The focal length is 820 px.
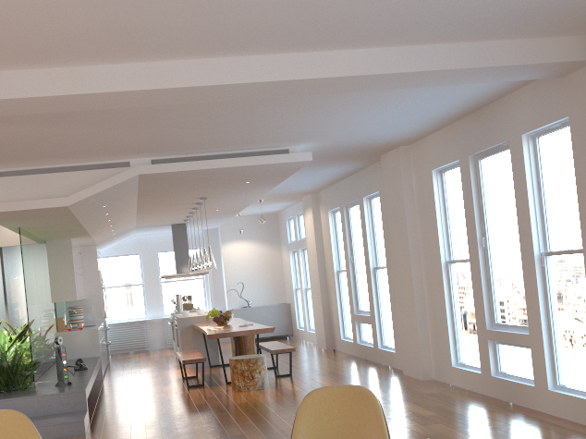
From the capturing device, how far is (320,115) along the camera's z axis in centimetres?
712

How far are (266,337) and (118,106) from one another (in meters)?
12.7

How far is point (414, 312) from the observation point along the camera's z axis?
31.2 ft

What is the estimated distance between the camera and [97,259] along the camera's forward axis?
15225 millimetres

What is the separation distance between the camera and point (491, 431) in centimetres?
640

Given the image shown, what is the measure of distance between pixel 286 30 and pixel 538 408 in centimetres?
408

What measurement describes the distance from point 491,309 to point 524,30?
3.22m

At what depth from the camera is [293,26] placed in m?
4.81

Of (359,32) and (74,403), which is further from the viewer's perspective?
(74,403)

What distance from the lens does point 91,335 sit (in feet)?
41.6

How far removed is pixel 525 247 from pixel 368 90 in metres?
2.14

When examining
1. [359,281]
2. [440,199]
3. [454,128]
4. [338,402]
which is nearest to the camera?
[338,402]

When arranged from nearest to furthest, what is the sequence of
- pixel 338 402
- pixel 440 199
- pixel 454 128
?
1. pixel 338 402
2. pixel 454 128
3. pixel 440 199

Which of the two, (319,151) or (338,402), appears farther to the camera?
(319,151)

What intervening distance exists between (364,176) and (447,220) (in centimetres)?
267

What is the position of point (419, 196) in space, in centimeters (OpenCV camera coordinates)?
(143, -26, 943)

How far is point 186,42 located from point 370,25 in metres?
1.10

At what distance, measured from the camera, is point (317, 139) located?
8.40 metres

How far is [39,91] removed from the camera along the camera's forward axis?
16.6 ft

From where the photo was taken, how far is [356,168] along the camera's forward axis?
11.3 metres

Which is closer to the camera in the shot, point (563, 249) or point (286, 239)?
point (563, 249)

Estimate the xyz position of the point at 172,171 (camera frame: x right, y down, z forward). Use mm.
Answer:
(-1226, -488, 8310)

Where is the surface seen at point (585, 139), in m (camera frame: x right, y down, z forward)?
(2.09, -0.57, 6.06)
